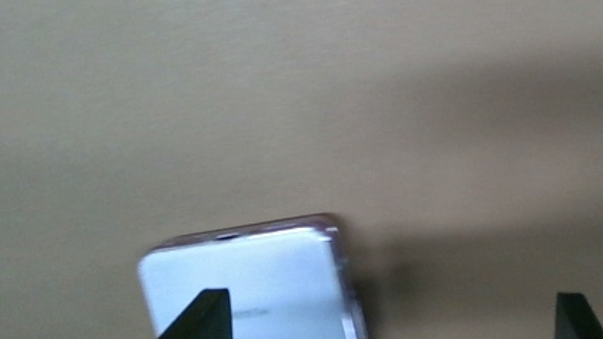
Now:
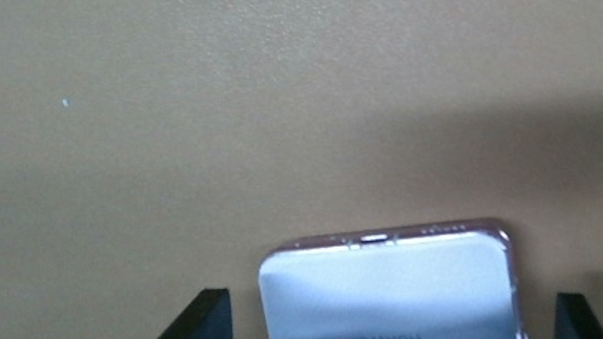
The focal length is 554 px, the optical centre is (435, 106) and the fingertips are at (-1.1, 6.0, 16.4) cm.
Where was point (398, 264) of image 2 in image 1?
[244, 256]
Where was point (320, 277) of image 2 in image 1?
[186, 268]
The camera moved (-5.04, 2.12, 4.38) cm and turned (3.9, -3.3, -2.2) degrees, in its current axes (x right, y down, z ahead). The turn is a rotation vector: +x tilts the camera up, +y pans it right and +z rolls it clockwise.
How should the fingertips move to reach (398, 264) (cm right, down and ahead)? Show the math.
Same point in image 1: (244, 256)
Lens distortion: small
With the camera's turn undone = (244, 256) rotated by (-3.9, 3.3, 2.2) degrees = (269, 287)
Shift in x = 269 - 398 = -129 px
Pixels from centre = 269 - 435 = -166 px
Depth = (focal length * move right - pixels from centre * move ahead) / shift = (554 * (-5.04) - (-166) * 4.38) / (-129) = (-2792.16 - (-727.08)) / (-129) = -2065.08 / (-129) = 16.0 cm
Right of the camera = (x - centre x) * depth / focal length = (398 - 435) * 16.0 / 554 = -1.1 cm
Down from the camera = (y - centre y) * depth / focal length = (264 - 106) * 16.0 / 554 = 4.6 cm
Offset = (right, down, depth) - fingertips = (-1.1, 4.6, 16.0) - (-1.1, 6.0, 16.4) = (0.0, -1.4, -0.4) cm
Is that point where the fingertips would close? maybe
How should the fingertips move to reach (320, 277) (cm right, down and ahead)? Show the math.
Same point in image 1: (186, 268)
Lens distortion: small
With the camera's turn undone = (186, 268) rotated by (-3.9, 3.3, 2.2) degrees = (212, 296)
Shift in x = 212 - 320 = -108 px
Pixels from centre = 212 - 435 = -223 px
Depth = (focal length * move right - pixels from centre * move ahead) / shift = (554 * (-5.04) - (-223) * 4.38) / (-108) = (-2792.16 - (-976.74)) / (-108) = -1815.42 / (-108) = 16.8 cm
Right of the camera = (x - centre x) * depth / focal length = (320 - 435) * 16.8 / 554 = -3.5 cm
Down from the camera = (y - centre y) * depth / focal length = (277 - 106) * 16.8 / 554 = 5.2 cm
Offset = (right, down, depth) - fingertips = (-3.5, 5.2, 16.8) - (-1.1, 6.0, 16.4) = (-2.4, -0.8, 0.4) cm
Is that point where the fingertips would close? maybe
